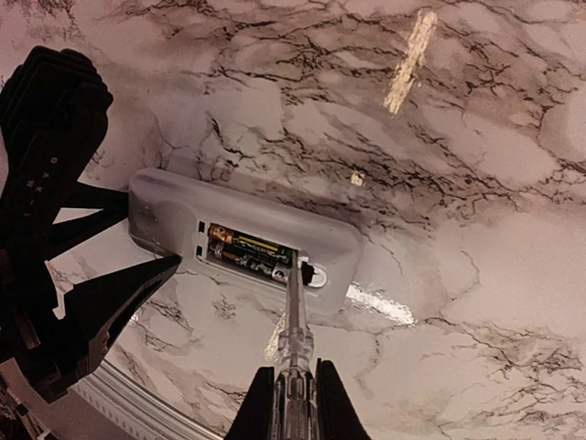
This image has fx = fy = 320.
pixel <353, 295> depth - 16 centimeters
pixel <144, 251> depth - 20 centimeters
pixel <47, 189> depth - 7 centimeters
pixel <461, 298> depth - 15 centimeters
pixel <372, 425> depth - 19 centimeters
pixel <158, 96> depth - 16 centimeters
